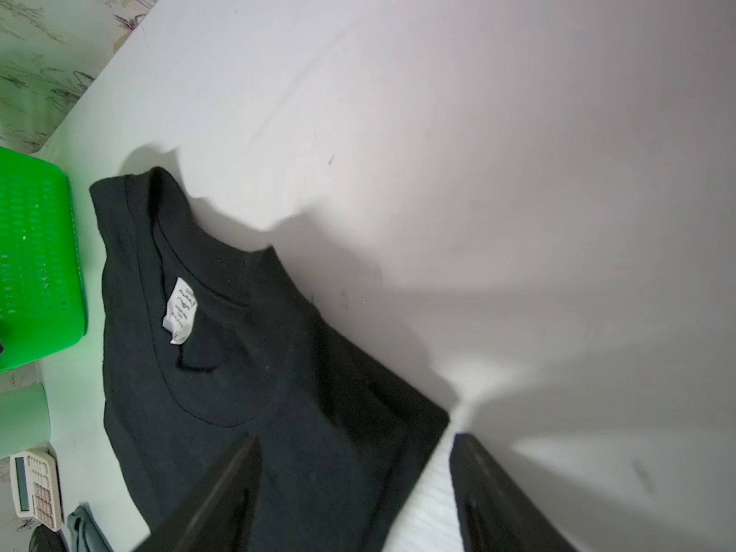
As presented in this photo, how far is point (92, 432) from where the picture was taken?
1.121ft

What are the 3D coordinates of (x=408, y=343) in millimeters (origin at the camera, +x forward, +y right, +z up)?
(103, 13, -21)

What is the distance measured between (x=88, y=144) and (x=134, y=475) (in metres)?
0.277

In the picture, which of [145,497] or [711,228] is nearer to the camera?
[711,228]

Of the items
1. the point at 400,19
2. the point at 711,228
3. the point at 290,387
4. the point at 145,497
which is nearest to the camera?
the point at 711,228

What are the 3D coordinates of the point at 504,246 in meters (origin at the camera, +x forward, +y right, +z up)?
(0.085, 0.036, 0.007)

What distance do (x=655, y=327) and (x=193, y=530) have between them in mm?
105

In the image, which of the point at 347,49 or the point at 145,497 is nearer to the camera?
the point at 347,49

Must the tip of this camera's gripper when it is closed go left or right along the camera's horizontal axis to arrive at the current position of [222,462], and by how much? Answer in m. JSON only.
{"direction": "left", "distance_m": 0.034}

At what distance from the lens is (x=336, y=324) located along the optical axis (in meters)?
0.120

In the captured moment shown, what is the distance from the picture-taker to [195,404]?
0.549 feet

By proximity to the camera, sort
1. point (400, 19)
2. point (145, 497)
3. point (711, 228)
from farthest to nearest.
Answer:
point (145, 497) > point (400, 19) > point (711, 228)

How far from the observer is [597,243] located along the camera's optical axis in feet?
0.245

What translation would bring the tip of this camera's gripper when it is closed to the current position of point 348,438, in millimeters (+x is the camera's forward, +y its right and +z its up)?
(16, -2, -4)

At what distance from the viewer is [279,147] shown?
0.131 meters

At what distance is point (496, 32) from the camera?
0.272ft

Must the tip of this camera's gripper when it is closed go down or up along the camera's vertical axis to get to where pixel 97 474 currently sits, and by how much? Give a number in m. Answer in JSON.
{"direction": "down", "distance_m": 0.165}

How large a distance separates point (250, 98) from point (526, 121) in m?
0.118

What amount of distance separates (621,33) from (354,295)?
3.65 inches

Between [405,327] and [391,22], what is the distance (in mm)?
92

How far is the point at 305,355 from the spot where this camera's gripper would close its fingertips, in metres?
0.037

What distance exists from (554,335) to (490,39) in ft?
0.242

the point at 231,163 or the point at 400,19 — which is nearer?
the point at 400,19

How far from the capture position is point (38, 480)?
516mm

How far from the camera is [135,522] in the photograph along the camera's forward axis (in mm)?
279

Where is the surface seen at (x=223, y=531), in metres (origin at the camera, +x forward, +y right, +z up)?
(0.074, -0.036, -0.059)

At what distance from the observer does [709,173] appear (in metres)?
0.064
